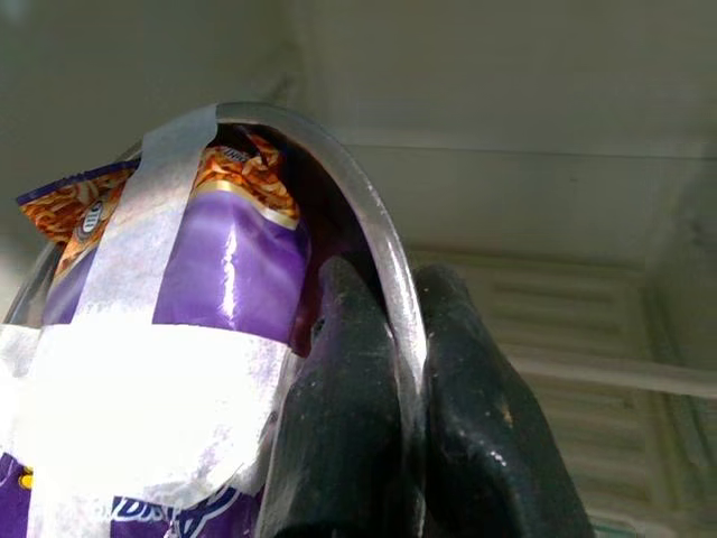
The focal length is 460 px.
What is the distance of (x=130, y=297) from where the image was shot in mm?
103

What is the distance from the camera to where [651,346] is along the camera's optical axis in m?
0.396

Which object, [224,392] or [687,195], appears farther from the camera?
[687,195]

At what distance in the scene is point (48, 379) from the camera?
104 millimetres

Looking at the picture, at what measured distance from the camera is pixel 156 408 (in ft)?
0.307

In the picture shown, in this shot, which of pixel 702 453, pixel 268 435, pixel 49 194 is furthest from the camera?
pixel 702 453

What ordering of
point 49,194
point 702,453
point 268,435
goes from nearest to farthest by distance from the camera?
point 268,435 < point 49,194 < point 702,453

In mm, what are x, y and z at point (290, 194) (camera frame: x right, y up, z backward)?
(-18, 18, -122)

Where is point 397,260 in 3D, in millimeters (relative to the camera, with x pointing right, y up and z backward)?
(7, 0, -79)

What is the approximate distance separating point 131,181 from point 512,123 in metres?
0.322

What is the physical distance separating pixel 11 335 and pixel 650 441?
40.9 centimetres

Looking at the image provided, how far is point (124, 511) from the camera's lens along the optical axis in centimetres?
8.9

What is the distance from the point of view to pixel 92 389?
0.322 ft

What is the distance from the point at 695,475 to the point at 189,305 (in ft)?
1.296

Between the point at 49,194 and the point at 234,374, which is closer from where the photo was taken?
the point at 234,374

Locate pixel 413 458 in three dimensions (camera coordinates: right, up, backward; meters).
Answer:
(0.008, -0.028, -0.063)

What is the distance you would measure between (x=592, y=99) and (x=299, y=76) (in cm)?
23.5

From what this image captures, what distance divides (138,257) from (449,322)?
0.078m

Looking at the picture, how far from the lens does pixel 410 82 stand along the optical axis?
0.371 m

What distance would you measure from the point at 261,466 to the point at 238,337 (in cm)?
2.7

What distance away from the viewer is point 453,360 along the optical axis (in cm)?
6.4

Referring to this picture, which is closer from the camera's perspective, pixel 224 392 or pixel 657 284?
pixel 224 392

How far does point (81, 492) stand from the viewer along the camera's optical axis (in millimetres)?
92
